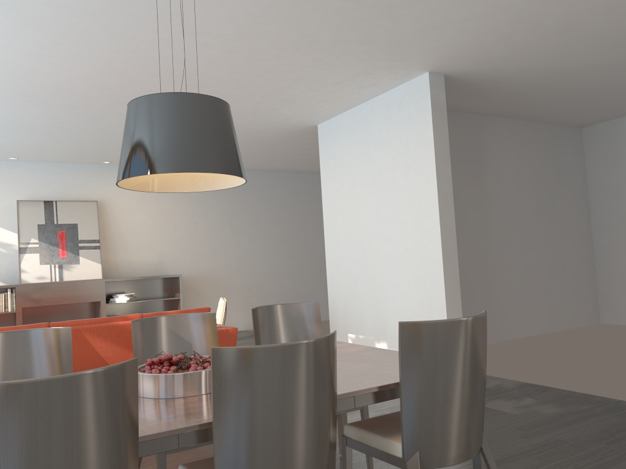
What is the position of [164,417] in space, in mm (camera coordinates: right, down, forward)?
(-512, 649, 1873)

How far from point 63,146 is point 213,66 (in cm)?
389

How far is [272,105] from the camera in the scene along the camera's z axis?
6.54 metres

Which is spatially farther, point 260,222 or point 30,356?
point 260,222

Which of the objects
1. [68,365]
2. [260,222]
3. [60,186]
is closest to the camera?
[68,365]

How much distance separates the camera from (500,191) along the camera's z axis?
7.64 metres

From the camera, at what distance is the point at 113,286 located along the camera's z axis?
30.2 feet

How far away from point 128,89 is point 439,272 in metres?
3.77

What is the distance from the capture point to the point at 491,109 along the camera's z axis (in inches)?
288

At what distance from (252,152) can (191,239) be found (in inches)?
84.7

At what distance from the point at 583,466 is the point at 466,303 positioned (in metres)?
4.16

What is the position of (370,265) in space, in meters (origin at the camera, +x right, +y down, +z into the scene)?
(0.70, 0.43, 6.60)

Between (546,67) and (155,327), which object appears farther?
(546,67)

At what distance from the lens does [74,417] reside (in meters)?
1.39

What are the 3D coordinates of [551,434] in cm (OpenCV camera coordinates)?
(156, 134, 356)

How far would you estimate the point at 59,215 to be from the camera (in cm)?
884

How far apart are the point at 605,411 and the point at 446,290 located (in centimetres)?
189

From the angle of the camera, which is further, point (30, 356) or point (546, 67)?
point (546, 67)

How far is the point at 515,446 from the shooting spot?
3382mm

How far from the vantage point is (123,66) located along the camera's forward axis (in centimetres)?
505

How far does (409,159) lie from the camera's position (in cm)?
596

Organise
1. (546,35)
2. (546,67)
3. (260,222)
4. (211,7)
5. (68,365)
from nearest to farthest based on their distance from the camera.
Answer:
(68,365) < (211,7) < (546,35) < (546,67) < (260,222)

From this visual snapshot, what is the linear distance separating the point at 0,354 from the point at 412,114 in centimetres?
457
